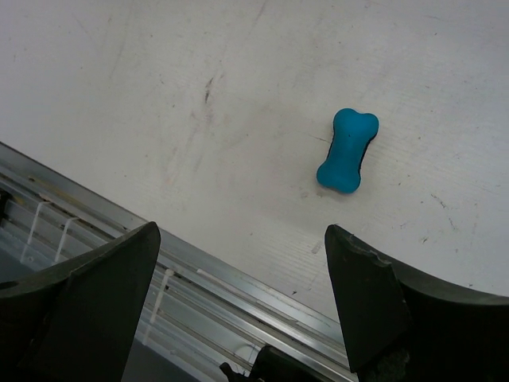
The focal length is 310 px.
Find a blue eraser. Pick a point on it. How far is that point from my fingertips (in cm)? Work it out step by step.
Where the fingertips would meet: at (241, 230), depth ~ 14.9 cm
Blue eraser: at (355, 129), depth ~ 27.2 cm
Forward = object depth - fingertip depth = 27.2 - 14.9 = 12.3 cm
Right of the fingertips ~ 9.5 cm
Down from the fingertips ~ -7.5 cm
Total distance = sqrt(forward**2 + right**2 + down**2) = sqrt(12.3**2 + 9.5**2 + (-7.5)**2) = 17.3 cm
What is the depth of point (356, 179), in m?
0.278
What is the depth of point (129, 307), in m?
0.116
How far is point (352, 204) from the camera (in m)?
0.295
